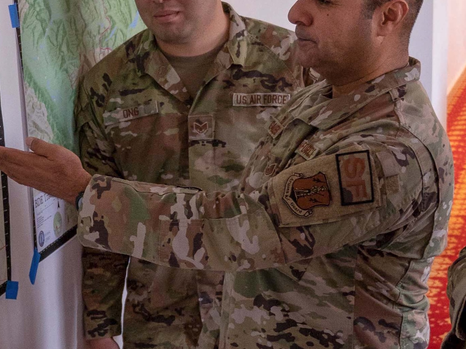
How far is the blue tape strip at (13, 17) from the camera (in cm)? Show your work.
Edge pixels: (12, 3), (16, 28)
Real span: about 5.1 cm
Span in the image = sqrt((16 - 12)^2 + (28 - 3)^2) = 25 px
Focal length: about 760 px
Distance from the camera = focal length * real span / span in the image = 760 * 5.1 / 25 = 155.0 cm
